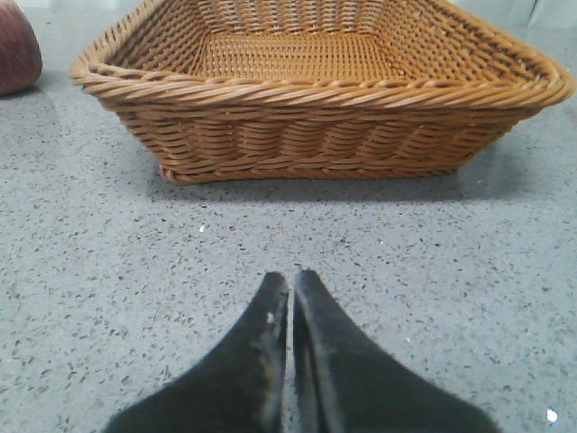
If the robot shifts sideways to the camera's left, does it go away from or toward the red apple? Toward
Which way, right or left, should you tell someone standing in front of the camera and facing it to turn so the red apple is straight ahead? Right
